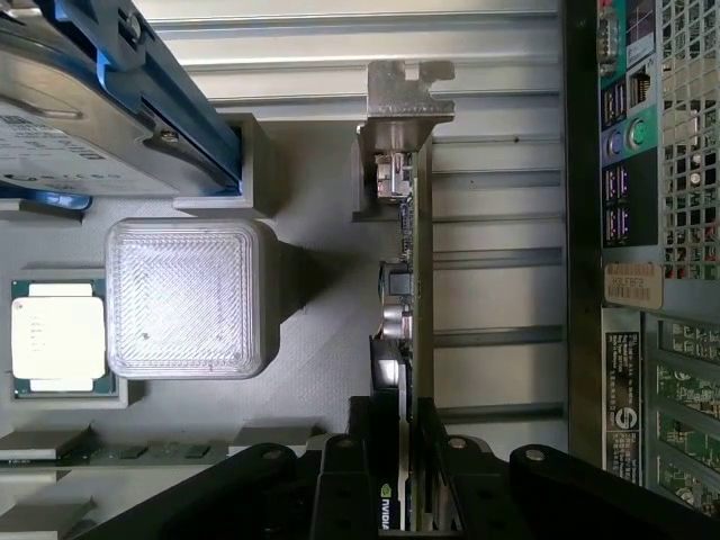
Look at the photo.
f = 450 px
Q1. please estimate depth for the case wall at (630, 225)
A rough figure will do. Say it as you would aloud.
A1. eighteen centimetres

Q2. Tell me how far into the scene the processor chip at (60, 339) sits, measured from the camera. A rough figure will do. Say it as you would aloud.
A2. twenty centimetres

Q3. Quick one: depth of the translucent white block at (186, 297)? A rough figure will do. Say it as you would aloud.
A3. eight centimetres

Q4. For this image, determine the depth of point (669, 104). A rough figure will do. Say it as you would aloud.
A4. sixteen centimetres

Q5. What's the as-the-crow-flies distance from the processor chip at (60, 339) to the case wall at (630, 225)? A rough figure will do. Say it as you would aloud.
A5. twenty-five centimetres

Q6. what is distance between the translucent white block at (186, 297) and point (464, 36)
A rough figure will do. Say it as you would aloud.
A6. twenty-one centimetres

